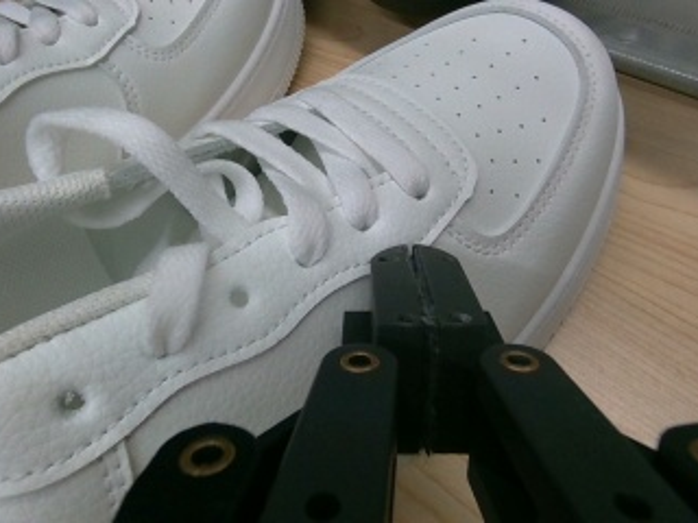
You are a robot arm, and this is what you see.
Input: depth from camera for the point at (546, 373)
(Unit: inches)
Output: 2.6 in
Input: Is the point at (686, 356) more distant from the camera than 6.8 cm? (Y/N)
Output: Y
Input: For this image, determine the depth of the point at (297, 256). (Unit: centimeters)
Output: 9.5 cm
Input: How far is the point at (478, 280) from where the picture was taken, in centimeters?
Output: 11.8 cm
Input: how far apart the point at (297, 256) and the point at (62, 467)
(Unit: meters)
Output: 0.051 m
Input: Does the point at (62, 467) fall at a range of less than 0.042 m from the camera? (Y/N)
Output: N
